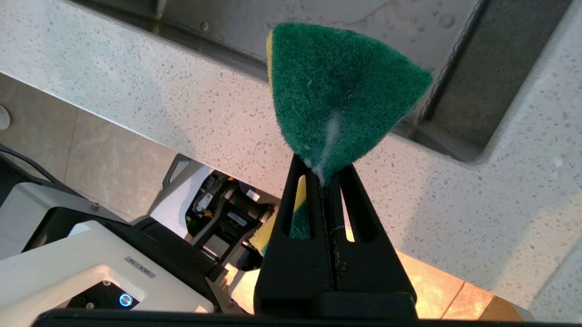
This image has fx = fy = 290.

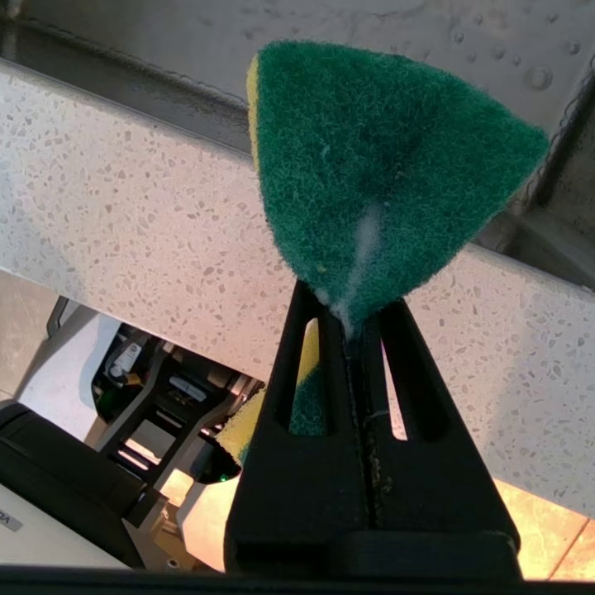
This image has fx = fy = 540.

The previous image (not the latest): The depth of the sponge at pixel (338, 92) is 10 centimetres.
